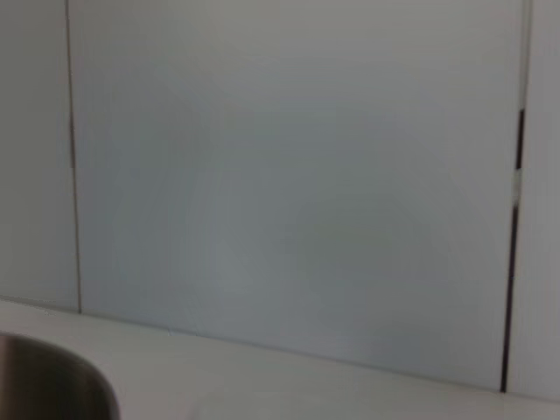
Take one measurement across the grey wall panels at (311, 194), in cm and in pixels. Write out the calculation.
Actual span: about 38.5 cm
Endpoints: (78, 194), (510, 194)
Span in the image = 510 - 78 = 432 px
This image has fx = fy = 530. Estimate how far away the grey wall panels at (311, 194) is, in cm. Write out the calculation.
Depth = focal length * actual span / span in the image = 530 * 38.5 / 432 = 47.2 cm
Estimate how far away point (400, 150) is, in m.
0.400
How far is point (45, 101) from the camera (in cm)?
51.7
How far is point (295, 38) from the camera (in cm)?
41.5
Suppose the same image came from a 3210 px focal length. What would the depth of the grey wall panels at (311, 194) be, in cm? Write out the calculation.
Depth = focal length * actual span / span in the image = 3210 * 38.5 / 432 = 286.1 cm
